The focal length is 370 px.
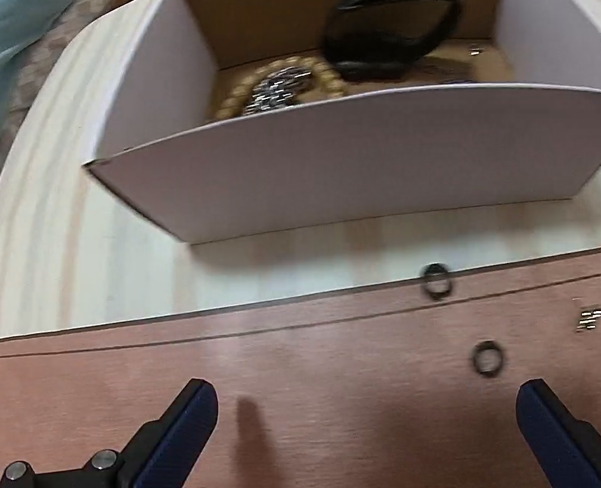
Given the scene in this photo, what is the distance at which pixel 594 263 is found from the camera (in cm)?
11.8

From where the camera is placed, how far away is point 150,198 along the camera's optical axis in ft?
0.398

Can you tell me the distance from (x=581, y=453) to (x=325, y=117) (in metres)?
0.103

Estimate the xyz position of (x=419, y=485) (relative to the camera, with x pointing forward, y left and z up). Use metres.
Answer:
(0.105, -0.040, -0.087)

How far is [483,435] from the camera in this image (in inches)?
4.19

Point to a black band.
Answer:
[393, 26]

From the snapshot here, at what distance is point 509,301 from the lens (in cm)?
12.2

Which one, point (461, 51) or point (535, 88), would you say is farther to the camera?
point (461, 51)

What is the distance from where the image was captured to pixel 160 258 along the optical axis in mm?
164

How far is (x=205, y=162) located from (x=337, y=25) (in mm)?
101

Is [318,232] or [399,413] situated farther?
[318,232]

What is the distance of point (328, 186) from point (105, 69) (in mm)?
254

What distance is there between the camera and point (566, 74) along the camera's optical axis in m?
0.111

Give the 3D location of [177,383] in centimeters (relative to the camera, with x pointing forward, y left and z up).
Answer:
(14.0, 5.4, -5.6)

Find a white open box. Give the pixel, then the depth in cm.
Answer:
(363, 157), 10.7 cm

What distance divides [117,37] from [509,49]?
0.319m

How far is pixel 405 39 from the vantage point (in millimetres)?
154

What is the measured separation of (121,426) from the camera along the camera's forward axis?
5.46 inches
